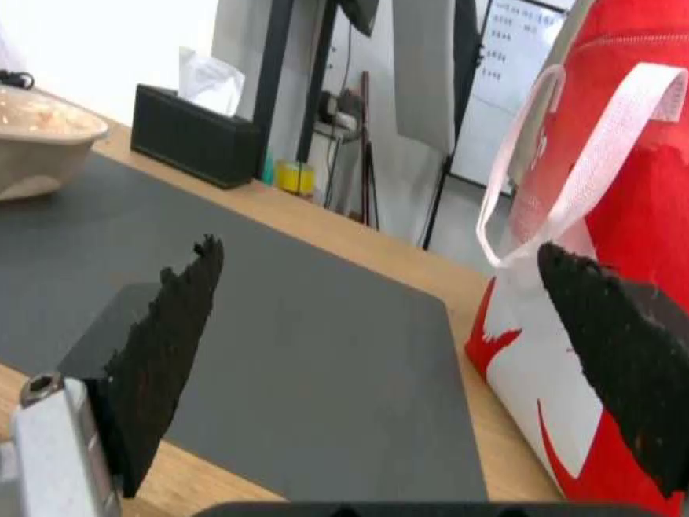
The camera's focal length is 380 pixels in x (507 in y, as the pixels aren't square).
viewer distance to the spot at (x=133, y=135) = 770 millimetres
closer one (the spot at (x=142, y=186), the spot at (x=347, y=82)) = The spot at (x=142, y=186)
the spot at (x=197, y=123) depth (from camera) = 729 millimetres
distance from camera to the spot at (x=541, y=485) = 352 millimetres
